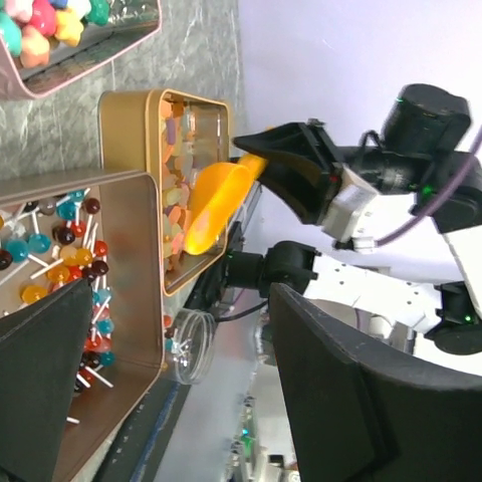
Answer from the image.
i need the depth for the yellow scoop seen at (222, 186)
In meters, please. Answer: 0.396
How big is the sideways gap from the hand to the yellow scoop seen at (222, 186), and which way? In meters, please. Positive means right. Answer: 0.030
